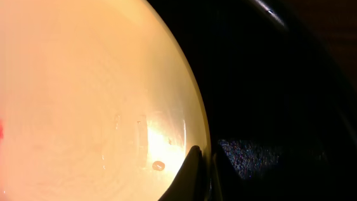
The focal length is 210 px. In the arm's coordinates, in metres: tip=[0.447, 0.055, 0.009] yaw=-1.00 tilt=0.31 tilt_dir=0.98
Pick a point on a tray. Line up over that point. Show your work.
Tray: at (279, 100)
Going straight down, the gripper lands at: (203, 148)
Error right in the picture ~ 0.036 m
Error up in the picture ~ 0.027 m
Picture right, in the arm's axes = (cos(yaw), sin(yaw)) = (cos(-1.00), sin(-1.00)) = (0.540, -0.841)
Picture up, in the arm's axes = (-sin(yaw), cos(yaw)) = (0.841, 0.540)
Move = error right * picture right + error up * picture up = 0.036 * (0.540, -0.841) + 0.027 * (0.841, 0.540) = (0.042, -0.016) m
Target = tip + move = (0.447, 0.055) + (0.042, -0.016) = (0.489, 0.039) m
Distance to move = sqrt(0.042**2 + (-0.016)**2) = 0.045 m
Lined up before the move (within 0.02 m)? 0.045 >= 0.02, so no
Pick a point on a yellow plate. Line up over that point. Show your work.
Yellow plate: at (83, 68)
Going straight down, the gripper lands at: (203, 148)
Error right in the picture ~ -0.063 m
Error up in the picture ~ 0.042 m
Picture right, in the arm's axes = (cos(yaw), sin(yaw)) = (cos(-1.00), sin(-1.00)) = (0.540, -0.841)
Picture up, in the arm's axes = (-sin(yaw), cos(yaw)) = (0.841, 0.540)
Move = error right * picture right + error up * picture up = -0.063 * (0.540, -0.841) + 0.042 * (0.841, 0.540) = (0.001, 0.076) m
Target = tip + move = (0.447, 0.055) + (0.001, 0.076) = (0.448, 0.131) m
Distance to move = sqrt(0.001**2 + 0.076**2) = 0.076 m
Lined up before the move (within 0.02 m)? 0.076 >= 0.02, so no
